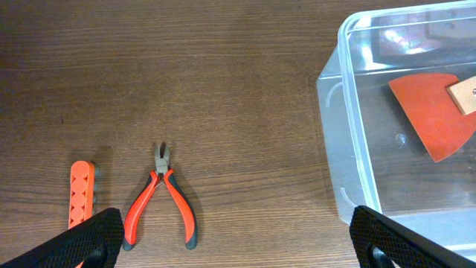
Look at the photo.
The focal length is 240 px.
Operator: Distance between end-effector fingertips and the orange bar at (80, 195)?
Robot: 214 millimetres
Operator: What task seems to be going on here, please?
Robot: Putting items into a bin
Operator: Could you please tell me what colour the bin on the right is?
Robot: White or light grey
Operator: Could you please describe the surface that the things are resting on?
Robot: They are resting on a dark brown surface with a wood-grain look.
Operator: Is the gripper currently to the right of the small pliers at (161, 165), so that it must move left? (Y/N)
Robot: Y
